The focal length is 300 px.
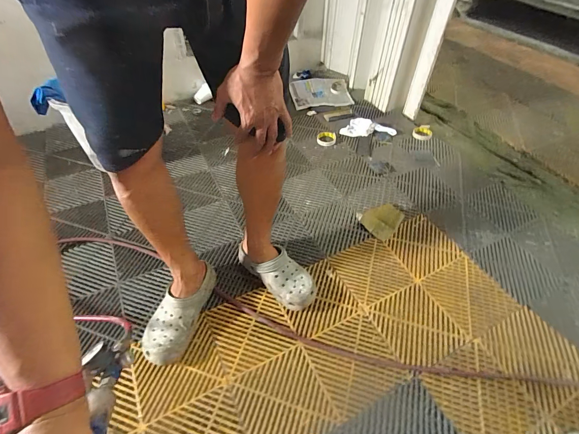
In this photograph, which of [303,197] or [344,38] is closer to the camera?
[303,197]

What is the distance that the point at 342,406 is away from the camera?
27.77 inches

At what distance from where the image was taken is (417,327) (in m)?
0.83

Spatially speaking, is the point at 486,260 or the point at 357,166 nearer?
the point at 486,260

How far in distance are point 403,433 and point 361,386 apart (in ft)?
0.40

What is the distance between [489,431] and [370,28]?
1.46 metres

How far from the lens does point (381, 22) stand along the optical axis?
4.100 ft

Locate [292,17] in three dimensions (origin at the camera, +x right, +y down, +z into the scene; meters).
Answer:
(0.004, -0.260, 0.396)

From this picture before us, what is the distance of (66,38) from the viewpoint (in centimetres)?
43.7

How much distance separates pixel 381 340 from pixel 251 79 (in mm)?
707

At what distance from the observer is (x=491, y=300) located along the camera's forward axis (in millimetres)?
882

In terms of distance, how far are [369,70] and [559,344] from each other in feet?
4.03

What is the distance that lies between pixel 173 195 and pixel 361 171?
2.629 ft

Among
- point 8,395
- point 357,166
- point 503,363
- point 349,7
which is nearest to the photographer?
point 8,395

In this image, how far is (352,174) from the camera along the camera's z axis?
4.060ft

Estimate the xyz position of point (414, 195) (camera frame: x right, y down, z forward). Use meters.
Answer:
(0.474, -0.082, 1.154)

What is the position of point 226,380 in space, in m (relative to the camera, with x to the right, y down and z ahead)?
(-0.154, 0.400, 0.744)

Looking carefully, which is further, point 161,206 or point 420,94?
point 420,94

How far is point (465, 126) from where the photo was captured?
1.48 metres

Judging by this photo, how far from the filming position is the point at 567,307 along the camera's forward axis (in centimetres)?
86.9

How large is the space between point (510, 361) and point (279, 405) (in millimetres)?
594

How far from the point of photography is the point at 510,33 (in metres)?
2.15

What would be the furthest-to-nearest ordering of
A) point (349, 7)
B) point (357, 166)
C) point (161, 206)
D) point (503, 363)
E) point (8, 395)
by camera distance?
point (349, 7) → point (357, 166) → point (503, 363) → point (161, 206) → point (8, 395)
